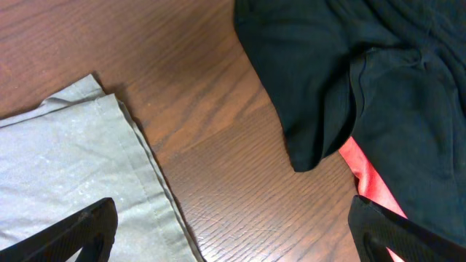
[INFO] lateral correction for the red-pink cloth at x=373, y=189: right
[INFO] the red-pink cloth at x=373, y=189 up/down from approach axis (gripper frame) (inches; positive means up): -3.6
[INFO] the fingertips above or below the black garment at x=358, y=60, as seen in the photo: below
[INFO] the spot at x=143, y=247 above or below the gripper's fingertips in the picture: below
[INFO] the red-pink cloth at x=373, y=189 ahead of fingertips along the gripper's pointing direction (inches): 5.1
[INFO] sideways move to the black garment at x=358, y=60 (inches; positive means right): 5.0
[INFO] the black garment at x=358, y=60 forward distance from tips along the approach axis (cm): 17.3
